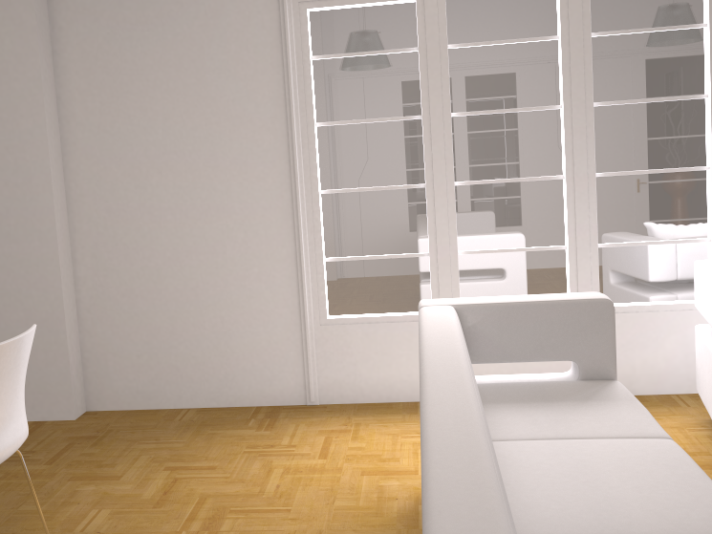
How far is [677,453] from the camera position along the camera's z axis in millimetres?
2674

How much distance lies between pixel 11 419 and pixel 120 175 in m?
2.28

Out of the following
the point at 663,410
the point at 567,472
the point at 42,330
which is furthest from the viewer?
the point at 42,330

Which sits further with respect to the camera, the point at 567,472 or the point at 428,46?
the point at 428,46

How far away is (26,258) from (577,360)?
10.8 feet

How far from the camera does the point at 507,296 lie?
3.69m

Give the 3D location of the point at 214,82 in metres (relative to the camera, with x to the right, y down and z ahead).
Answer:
(-0.84, -1.10, 5.00)

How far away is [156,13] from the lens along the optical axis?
196 inches

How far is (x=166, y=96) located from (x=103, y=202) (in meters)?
0.76

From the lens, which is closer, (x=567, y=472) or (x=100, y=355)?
(x=567, y=472)

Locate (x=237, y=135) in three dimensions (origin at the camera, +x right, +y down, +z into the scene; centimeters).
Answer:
(-71, -79, 503)

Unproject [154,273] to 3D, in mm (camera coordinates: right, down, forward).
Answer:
(-1247, 41, 5184)

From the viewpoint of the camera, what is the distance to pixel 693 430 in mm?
4430

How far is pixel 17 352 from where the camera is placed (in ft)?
10.1

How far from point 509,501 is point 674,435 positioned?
2335 millimetres

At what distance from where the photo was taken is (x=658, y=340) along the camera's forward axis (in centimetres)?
503

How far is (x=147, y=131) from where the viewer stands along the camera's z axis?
507 cm

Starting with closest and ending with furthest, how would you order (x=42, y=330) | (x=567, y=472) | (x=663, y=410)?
(x=567, y=472), (x=663, y=410), (x=42, y=330)

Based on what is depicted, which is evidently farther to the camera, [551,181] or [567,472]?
[551,181]

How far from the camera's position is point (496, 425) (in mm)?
3015

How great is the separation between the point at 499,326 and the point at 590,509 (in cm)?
135

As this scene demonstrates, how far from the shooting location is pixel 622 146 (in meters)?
4.94

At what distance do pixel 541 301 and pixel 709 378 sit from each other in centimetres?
116
